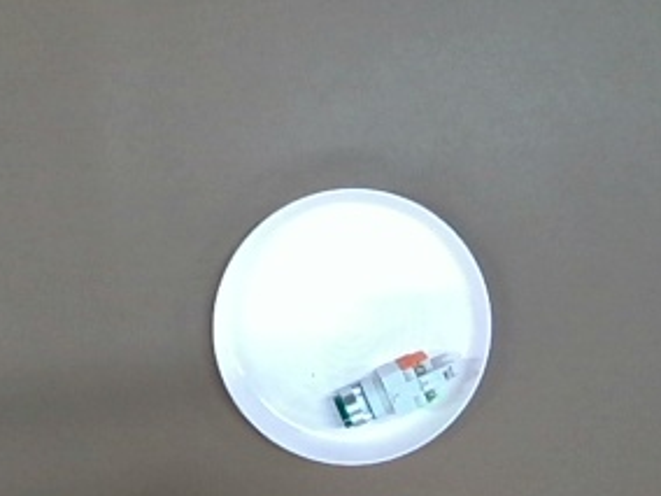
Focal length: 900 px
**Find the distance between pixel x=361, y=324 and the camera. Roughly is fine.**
24 inches

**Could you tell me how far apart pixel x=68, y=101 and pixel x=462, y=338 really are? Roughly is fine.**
12 inches

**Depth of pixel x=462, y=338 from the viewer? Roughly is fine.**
24 inches

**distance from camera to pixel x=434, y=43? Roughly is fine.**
24 inches

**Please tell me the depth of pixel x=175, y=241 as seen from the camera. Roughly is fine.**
24 inches

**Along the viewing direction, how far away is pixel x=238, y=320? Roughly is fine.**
24 inches

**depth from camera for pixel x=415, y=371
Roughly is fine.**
23 inches

